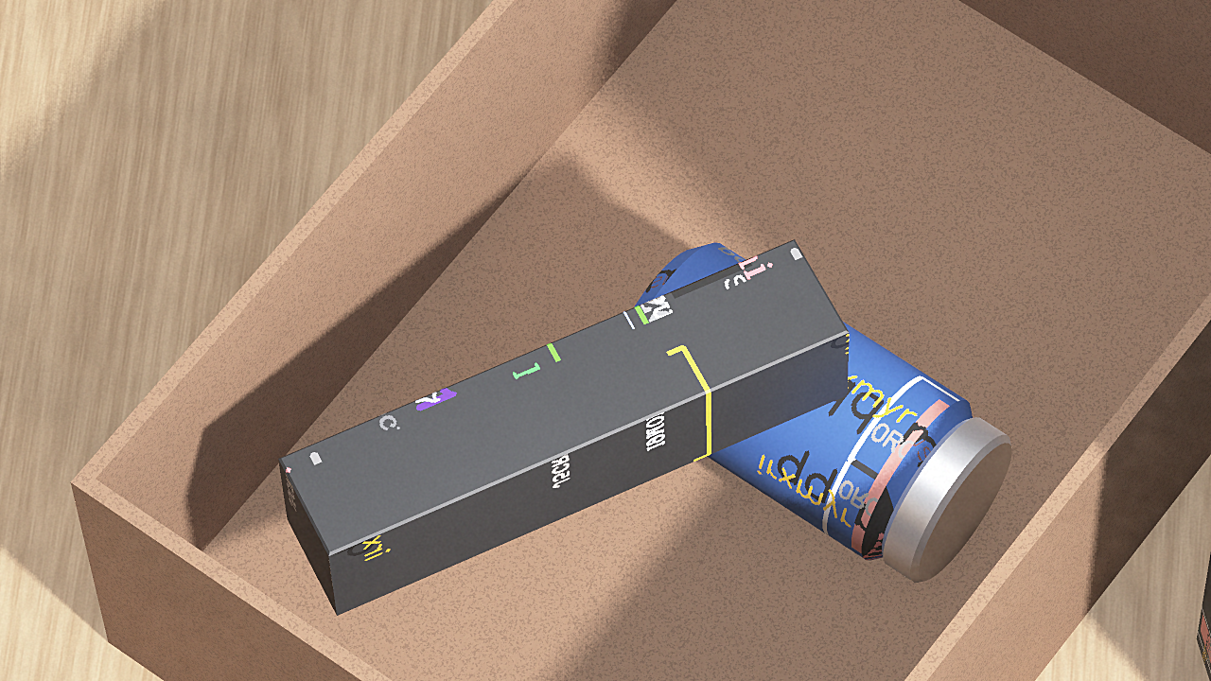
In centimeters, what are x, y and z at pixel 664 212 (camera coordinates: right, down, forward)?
(2.1, -4.5, 197.7)

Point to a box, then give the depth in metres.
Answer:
[565, 427], 1.818 metres

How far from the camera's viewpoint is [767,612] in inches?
74.93

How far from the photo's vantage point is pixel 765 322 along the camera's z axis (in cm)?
183.6

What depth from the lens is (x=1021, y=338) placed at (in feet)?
6.40

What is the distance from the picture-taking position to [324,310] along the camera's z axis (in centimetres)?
189.1

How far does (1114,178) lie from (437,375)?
9.75 inches

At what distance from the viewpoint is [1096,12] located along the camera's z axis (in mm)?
1958

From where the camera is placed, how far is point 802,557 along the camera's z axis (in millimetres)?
1913

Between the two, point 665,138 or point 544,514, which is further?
point 665,138

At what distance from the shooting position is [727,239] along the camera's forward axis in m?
1.97

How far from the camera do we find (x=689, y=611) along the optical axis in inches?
74.96

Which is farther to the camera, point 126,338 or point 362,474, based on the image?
point 126,338

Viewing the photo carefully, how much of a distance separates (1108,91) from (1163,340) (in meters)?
0.10

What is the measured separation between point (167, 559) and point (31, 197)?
0.770 ft

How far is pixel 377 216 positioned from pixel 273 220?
0.346 ft

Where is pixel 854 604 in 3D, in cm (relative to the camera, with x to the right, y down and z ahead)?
(8.4, 8.9, 190.4)
